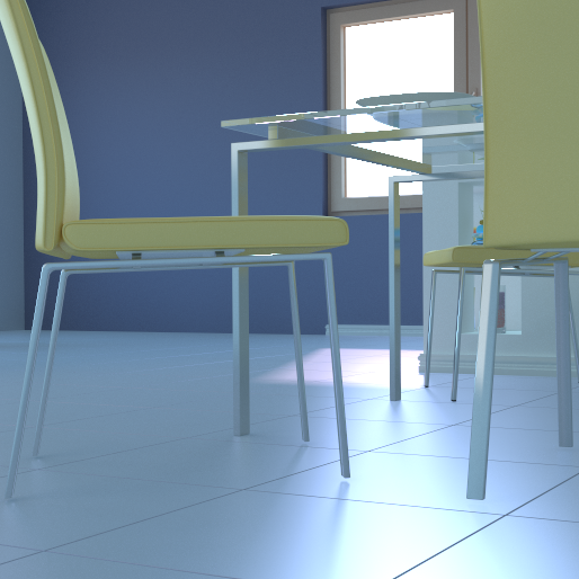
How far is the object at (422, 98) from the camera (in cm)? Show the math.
Opposite edges: (360, 99), (472, 99)
True span ≈ 20.3 cm
Apparent span = 472 − 360 = 112 px
Focal length ≈ 1000 px
Depth = focal length × true span / apparent span = 1000 × 20.3 / 112 = 181.2 cm
